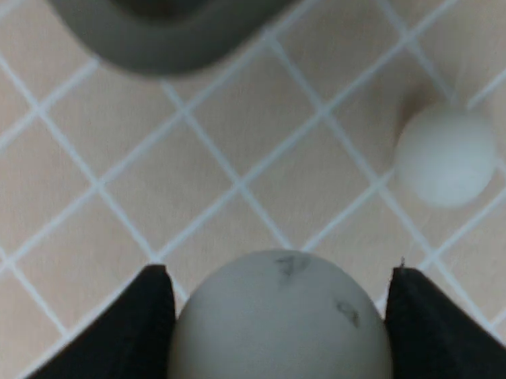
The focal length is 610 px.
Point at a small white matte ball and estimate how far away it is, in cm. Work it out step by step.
Location: (445, 145)
Endpoints: (397, 142), (493, 171)
Span in pixels = sqrt((493 - 397)^2 + (171 - 142)^2) = 100 px
Real span ≈ 4.0 cm
Depth = focal length * real span / span in pixels = 610 * 4.0 / 100 = 24.4 cm
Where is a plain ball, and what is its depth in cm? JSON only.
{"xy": [281, 333], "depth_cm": 9.4}
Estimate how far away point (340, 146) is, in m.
0.271
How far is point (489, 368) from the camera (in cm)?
8.1
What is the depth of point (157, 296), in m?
0.102
